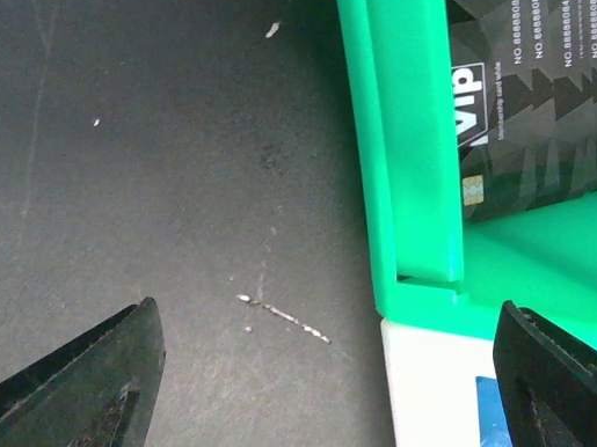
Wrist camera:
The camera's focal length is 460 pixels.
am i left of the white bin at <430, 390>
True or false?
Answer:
true
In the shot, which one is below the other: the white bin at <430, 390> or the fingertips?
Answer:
the white bin at <430, 390>
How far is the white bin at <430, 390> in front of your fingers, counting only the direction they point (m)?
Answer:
0.030
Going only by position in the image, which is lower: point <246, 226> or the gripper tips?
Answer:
the gripper tips
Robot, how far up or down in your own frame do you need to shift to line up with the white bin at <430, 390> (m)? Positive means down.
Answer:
0.055
